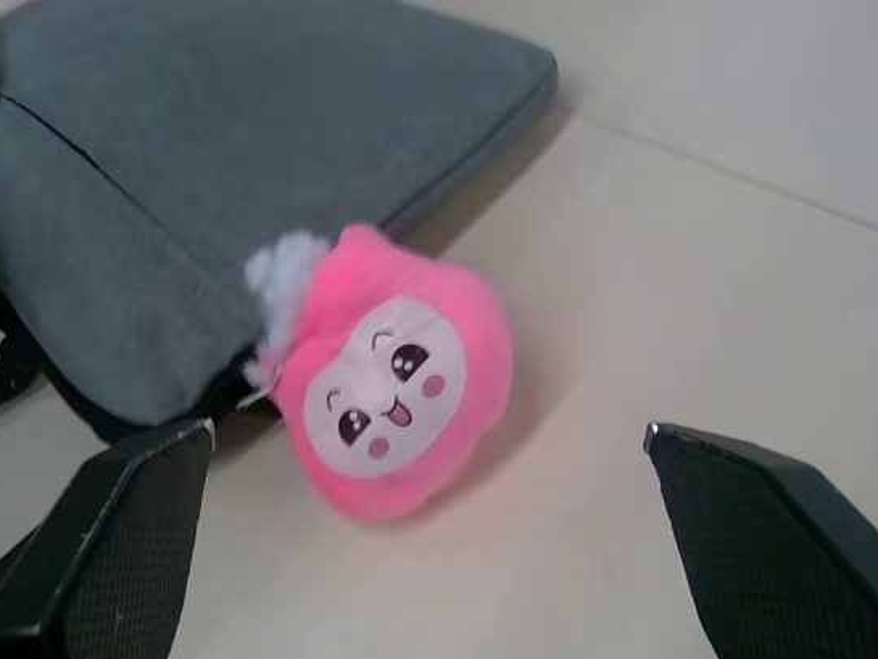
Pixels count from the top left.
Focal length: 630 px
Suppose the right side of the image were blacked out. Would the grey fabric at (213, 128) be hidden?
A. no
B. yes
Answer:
A
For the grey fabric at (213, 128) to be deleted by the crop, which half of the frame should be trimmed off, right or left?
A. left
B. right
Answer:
A
